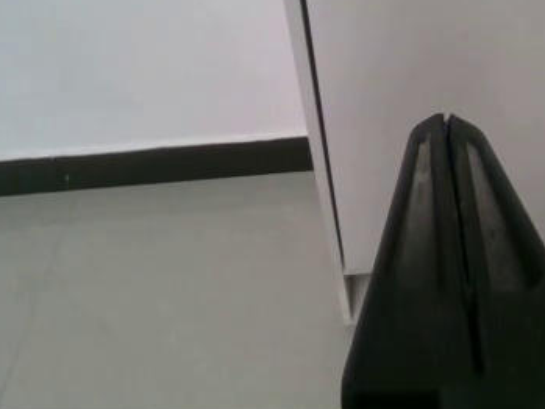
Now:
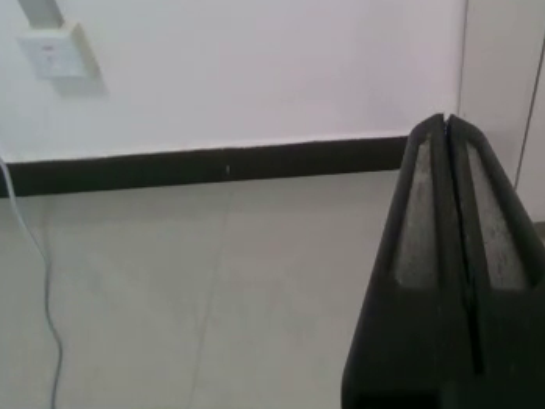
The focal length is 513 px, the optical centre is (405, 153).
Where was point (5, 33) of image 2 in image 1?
out of view
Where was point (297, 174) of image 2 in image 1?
[145, 182]
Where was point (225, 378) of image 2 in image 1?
out of view
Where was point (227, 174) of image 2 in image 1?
[62, 183]
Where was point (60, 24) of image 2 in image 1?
out of view
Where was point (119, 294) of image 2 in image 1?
out of view
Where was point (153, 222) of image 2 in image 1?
out of view
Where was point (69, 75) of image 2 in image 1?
out of view
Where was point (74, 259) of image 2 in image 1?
out of view
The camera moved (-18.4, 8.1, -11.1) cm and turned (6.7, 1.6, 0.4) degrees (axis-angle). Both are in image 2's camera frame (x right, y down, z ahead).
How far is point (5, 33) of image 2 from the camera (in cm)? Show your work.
Same point in image 1: out of view, so can't triangulate
Depth: about 55.9 cm
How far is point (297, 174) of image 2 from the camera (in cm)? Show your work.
Same point in image 1: (145, 182)
Lens distortion: small
Without the rotation = (145, 182) rotated by (-6.7, -1.6, -0.4) degrees = (123, 246)
Shift in x = 123 - 297 = -174 px
Pixels from centre = 123 - 405 = -282 px
Depth = (focal length * move right - pixels from centre * move ahead) / shift = (513 * (-18.4) - (-282) * (-11.1)) / (-174) = (-9439.2 - 3130.2) / (-174) = -12569.4 / (-174) = 72.2 cm
